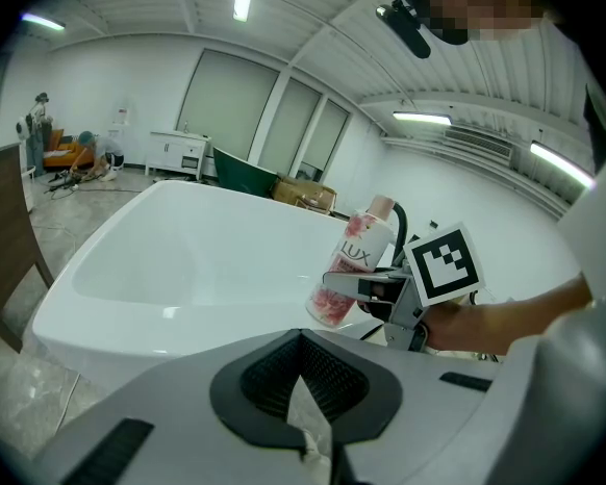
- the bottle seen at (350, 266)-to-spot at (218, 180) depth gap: 2.68 m.
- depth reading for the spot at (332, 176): 3.86 m.
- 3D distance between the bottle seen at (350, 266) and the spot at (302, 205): 2.04 m.
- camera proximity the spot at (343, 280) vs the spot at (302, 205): The spot at (343, 280).
